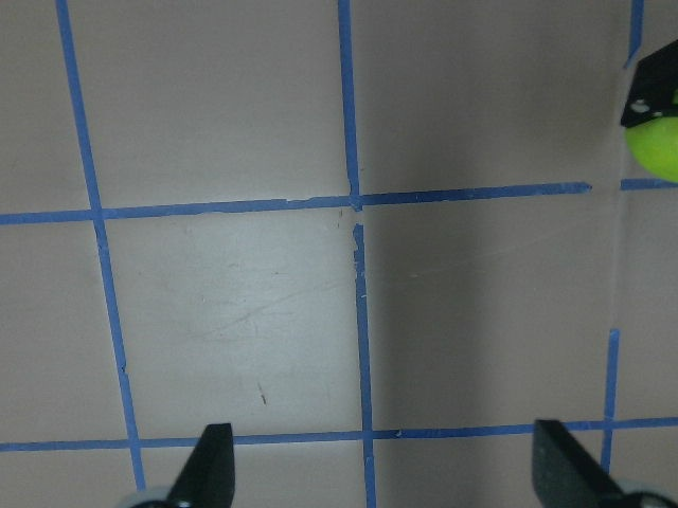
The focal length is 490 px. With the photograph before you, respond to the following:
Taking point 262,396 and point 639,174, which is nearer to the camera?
point 639,174

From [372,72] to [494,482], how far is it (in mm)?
420

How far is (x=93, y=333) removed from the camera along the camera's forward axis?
1.568 feet

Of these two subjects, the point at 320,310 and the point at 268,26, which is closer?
the point at 268,26

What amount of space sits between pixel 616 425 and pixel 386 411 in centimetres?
22.9

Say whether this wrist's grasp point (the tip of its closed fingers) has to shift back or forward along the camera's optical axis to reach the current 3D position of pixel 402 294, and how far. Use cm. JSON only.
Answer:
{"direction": "forward", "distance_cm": 30.2}

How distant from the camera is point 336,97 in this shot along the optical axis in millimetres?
425

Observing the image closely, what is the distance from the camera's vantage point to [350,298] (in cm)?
46.5

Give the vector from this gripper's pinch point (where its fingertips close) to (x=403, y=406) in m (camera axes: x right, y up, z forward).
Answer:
(0.048, -0.093, 0.328)

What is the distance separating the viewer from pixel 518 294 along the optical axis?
46.0 cm

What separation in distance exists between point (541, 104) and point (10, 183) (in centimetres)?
48.0

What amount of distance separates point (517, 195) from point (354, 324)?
0.625 feet

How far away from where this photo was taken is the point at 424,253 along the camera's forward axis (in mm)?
453

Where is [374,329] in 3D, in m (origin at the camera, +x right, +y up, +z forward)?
(0.031, -0.071, 0.471)

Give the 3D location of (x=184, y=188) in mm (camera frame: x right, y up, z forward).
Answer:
(-142, 61, 445)

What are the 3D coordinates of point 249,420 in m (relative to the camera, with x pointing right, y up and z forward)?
(-0.093, -0.166, 0.495)

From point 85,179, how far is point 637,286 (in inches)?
20.31

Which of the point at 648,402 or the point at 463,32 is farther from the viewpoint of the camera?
the point at 648,402

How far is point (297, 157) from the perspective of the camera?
437 millimetres

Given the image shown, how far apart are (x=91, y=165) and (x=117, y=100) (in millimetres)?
63

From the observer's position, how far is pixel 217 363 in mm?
483

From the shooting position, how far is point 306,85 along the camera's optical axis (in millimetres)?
423

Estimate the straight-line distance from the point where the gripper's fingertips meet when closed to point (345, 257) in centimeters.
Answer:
30.1

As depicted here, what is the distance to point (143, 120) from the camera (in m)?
0.43

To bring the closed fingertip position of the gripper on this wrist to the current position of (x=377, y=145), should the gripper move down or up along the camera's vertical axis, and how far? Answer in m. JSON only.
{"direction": "up", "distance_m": 0.155}
